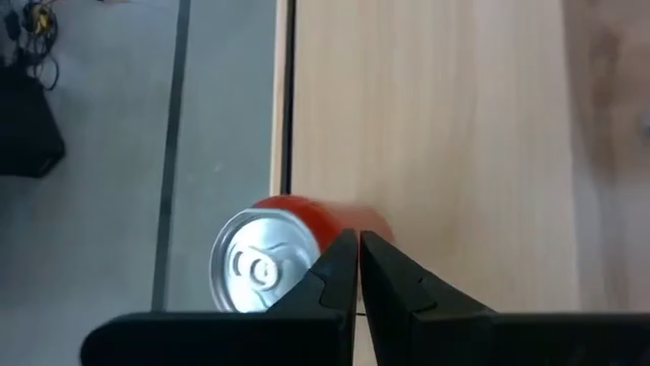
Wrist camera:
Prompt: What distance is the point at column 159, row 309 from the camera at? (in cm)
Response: about 145.3 centimeters

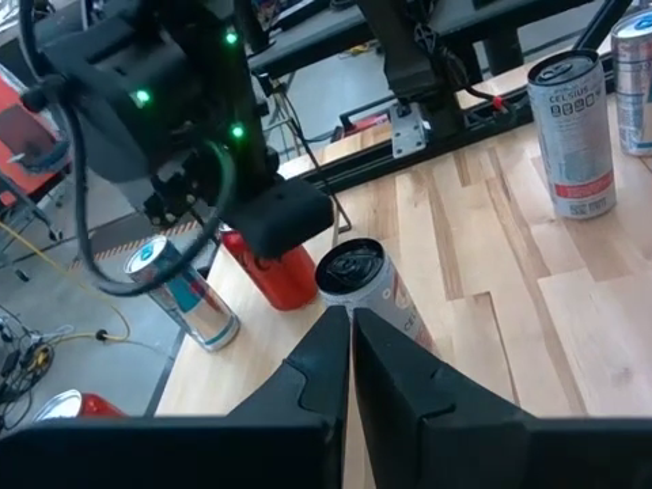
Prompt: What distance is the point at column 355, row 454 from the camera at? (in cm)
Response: about 37.5 centimeters

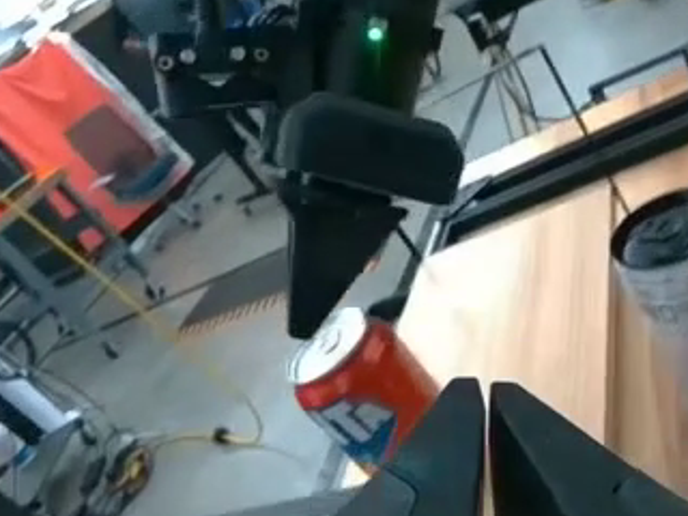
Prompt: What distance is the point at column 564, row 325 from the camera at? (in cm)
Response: about 46.9 centimeters

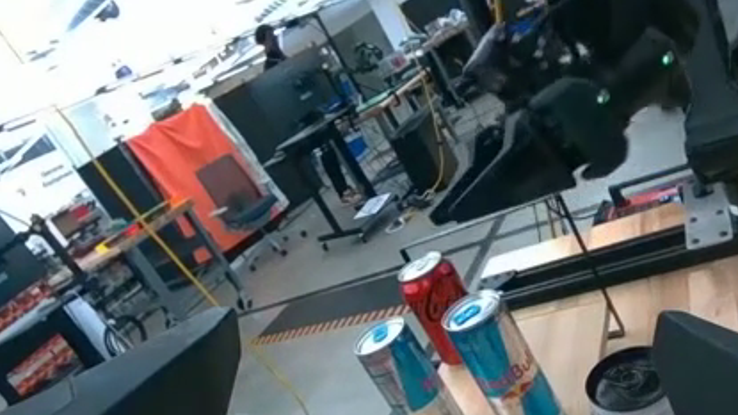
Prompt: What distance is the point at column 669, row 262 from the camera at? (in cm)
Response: about 66.5 centimeters

